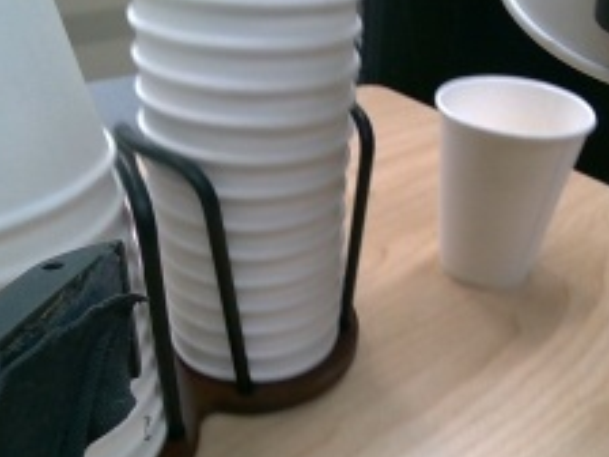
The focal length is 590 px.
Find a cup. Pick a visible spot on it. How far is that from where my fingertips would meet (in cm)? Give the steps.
Where the fingertips would meet: at (417, 292), depth ≈ 11.4 cm
Cup: at (485, 102), depth ≈ 36.7 cm
Forward = object depth - fingertip depth = 36.7 - 11.4 = 25.3 cm
Right of the fingertips ≈ 6.4 cm
Down from the fingertips ≈ -10.1 cm
Straight-line distance = √(forward² + right² + down²) = √(25.3² + 6.4² + (-10.1)²) = 28.0 cm
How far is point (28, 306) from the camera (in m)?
0.071
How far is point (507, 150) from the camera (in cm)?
30.3
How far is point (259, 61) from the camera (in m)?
0.197
